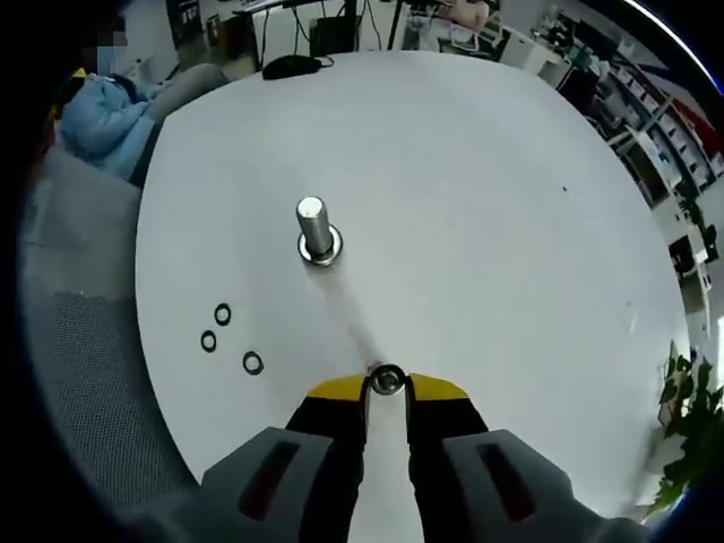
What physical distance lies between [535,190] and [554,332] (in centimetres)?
18.8

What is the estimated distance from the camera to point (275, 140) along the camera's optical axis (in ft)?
0.786

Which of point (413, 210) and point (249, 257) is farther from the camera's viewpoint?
point (413, 210)

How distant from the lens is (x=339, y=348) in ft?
0.568

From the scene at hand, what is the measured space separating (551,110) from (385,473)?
80.4 centimetres

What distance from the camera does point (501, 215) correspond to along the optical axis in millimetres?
237

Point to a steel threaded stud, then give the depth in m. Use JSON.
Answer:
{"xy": [313, 230], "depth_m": 0.148}

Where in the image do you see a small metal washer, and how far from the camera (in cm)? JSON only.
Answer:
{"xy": [387, 379], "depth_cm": 11.9}

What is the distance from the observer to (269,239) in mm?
196

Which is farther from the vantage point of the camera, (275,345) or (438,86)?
(438,86)

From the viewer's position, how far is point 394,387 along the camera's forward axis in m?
0.118

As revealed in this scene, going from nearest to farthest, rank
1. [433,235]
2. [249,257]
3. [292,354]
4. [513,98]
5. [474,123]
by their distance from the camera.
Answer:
[292,354] → [249,257] → [433,235] → [474,123] → [513,98]

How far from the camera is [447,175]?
0.246 m

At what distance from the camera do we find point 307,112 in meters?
0.264

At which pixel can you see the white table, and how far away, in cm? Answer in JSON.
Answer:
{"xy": [475, 205], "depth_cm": 23.6}

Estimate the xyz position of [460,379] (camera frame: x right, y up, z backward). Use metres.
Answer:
(0.065, -0.090, -0.174)

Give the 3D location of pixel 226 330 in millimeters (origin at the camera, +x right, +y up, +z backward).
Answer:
(-129, -51, -164)

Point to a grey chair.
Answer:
(79, 306)

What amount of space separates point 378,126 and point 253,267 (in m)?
0.224

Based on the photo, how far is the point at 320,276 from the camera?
19.1 cm

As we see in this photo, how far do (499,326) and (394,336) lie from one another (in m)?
0.097
